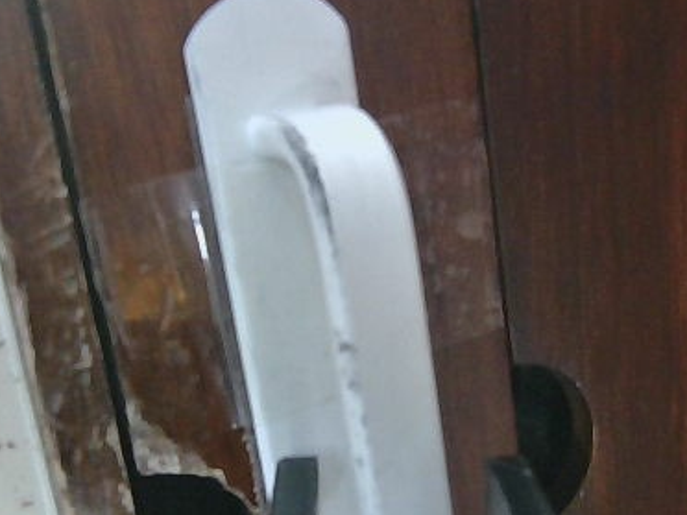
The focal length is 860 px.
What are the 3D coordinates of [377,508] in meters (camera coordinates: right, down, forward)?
(0.005, 0.040, 0.135)

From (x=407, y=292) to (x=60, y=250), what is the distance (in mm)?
60

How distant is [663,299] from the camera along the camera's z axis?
19.6 centimetres

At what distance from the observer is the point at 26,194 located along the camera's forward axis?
0.145m

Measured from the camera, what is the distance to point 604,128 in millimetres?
185

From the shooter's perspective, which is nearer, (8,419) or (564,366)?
(8,419)

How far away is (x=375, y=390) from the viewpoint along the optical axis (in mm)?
131

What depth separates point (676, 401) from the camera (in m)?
0.201

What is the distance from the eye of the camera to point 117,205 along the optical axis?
0.149 metres

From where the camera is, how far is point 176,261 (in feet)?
0.504

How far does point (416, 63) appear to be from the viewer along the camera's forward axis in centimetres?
16.7

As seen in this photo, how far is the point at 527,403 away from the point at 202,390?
0.239 ft

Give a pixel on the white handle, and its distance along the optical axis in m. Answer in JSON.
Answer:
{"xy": [355, 395], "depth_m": 0.131}

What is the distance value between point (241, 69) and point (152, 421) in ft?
0.212

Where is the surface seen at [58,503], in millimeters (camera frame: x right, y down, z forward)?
(-51, 44, 154)

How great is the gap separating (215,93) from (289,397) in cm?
5.6

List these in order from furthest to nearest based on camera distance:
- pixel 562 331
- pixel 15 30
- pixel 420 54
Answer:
pixel 562 331 → pixel 420 54 → pixel 15 30

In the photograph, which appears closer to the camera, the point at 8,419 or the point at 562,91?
the point at 8,419
